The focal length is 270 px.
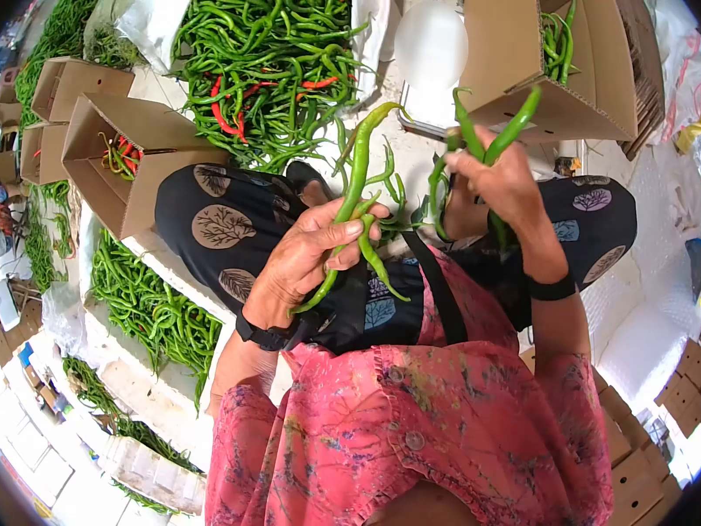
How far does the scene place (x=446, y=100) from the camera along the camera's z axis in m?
0.463

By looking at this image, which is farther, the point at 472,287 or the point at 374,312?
the point at 472,287

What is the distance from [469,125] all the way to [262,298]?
285mm

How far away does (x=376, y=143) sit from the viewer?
0.599 metres

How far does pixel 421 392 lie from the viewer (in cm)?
21.1

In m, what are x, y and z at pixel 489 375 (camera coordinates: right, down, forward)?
(0.130, 0.108, 0.215)

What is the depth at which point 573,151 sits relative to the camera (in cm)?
53.5

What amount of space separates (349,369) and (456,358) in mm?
106

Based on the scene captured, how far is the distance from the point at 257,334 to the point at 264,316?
25 mm

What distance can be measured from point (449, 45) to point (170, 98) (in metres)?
0.815

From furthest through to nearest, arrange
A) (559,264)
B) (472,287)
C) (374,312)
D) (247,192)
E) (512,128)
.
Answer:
(472,287)
(374,312)
(247,192)
(559,264)
(512,128)

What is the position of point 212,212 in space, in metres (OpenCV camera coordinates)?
(-0.143, -0.050, 0.250)

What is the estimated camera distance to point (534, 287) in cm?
32.3

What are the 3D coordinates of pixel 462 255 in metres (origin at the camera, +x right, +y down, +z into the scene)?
(0.170, -0.009, 0.386)

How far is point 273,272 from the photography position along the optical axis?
0.915ft

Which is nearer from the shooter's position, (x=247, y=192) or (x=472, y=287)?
(x=247, y=192)

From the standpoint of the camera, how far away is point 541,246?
211mm

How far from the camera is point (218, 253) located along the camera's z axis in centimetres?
26.9

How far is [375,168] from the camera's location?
0.614 m

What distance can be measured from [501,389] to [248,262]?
0.296 metres

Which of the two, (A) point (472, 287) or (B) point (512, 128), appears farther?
(A) point (472, 287)

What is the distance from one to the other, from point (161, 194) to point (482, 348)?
0.393 metres

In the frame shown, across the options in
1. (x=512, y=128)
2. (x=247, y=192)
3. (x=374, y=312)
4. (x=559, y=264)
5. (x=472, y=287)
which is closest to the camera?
(x=512, y=128)
